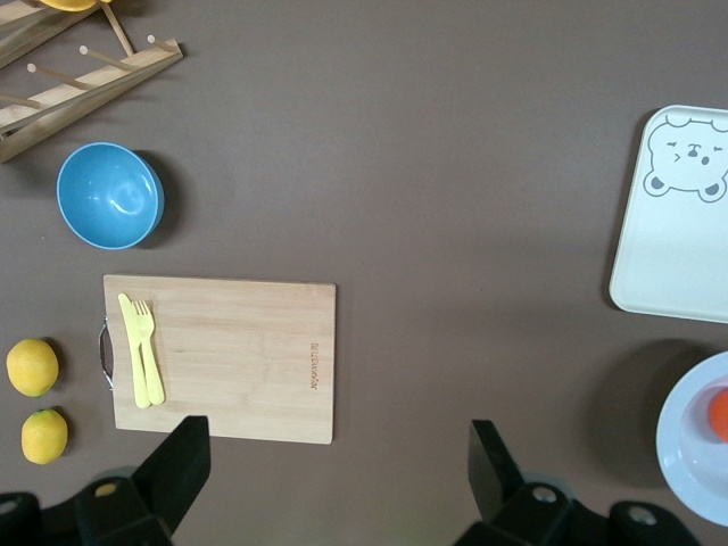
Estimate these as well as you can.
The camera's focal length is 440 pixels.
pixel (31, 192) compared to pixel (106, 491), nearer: pixel (106, 491)
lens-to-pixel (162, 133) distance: 0.591 metres
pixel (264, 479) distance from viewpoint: 0.676 metres
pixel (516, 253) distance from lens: 0.597 metres
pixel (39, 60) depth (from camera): 0.585 metres
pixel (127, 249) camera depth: 0.622 metres
